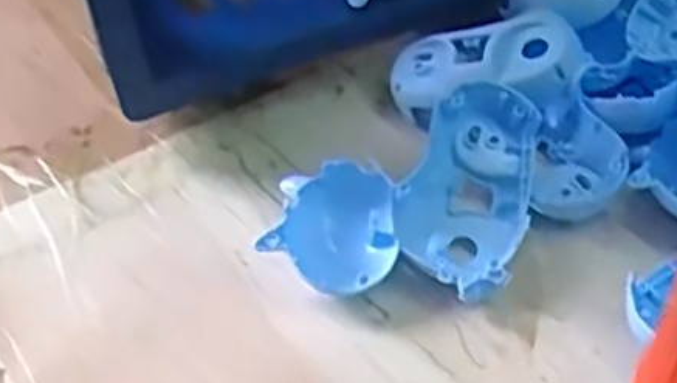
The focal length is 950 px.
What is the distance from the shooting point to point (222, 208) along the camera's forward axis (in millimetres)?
537

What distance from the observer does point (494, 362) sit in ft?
1.504

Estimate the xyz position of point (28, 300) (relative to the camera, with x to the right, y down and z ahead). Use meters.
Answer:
(-0.157, 0.055, 0.495)

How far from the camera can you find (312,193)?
0.506m

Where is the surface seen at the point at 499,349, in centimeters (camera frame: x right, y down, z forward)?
(7.9, 7.7, 46.4)

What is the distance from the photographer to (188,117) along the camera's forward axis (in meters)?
0.589

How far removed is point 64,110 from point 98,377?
0.771ft

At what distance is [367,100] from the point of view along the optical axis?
0.611 m

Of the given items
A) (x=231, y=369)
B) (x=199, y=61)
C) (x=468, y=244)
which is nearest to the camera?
(x=231, y=369)

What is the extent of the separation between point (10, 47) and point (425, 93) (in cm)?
29.1

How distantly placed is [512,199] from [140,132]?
0.226 meters

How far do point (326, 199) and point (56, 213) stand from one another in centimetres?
15.1

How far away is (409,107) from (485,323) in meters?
0.157

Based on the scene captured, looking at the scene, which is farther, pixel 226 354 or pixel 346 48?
pixel 346 48

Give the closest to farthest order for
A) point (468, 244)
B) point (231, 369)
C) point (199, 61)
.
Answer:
point (231, 369)
point (468, 244)
point (199, 61)

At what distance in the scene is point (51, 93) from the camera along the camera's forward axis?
63.9 centimetres

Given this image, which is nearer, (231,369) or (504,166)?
(231,369)

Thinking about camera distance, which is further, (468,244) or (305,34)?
(305,34)

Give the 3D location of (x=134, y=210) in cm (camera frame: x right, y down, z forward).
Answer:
(-11.3, 1.0, 53.6)

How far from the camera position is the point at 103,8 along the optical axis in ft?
1.654

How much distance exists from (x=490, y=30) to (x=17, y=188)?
0.951 feet

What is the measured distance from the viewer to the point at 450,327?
472 mm

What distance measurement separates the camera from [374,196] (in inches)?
19.65
